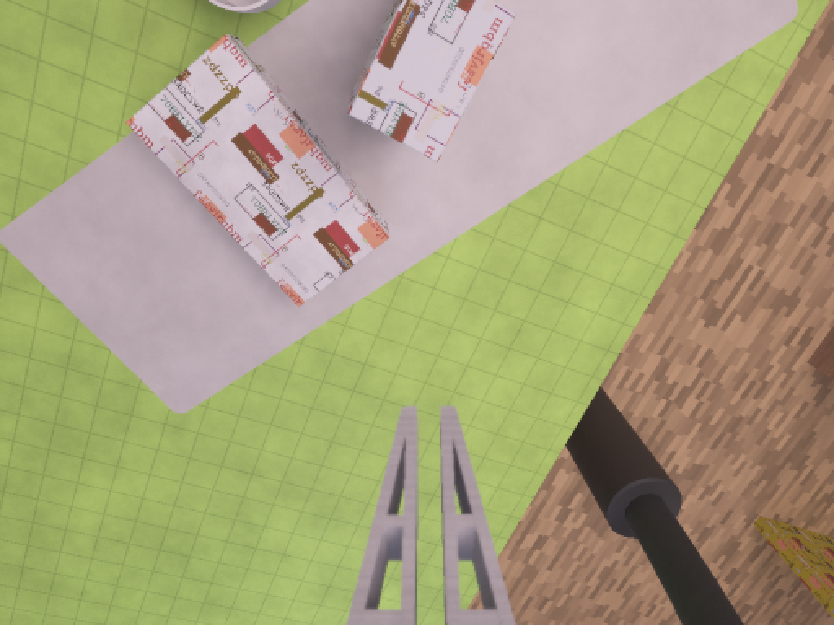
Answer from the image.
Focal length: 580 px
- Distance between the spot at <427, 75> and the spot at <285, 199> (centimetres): 18
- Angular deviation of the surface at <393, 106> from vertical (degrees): 90
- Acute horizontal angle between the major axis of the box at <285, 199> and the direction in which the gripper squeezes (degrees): 54
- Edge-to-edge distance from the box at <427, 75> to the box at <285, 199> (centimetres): 4
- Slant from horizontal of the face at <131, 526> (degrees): 0
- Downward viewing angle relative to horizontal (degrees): 66
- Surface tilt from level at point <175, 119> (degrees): 0
